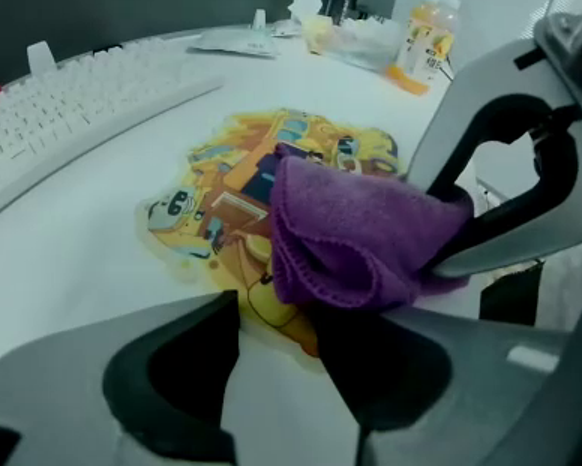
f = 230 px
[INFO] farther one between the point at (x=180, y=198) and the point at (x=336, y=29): the point at (x=336, y=29)
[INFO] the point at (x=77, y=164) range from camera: 13.0 cm
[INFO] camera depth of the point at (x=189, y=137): 17.2 cm
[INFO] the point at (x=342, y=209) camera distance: 9.0 cm
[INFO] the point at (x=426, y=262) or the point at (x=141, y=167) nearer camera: the point at (x=426, y=262)
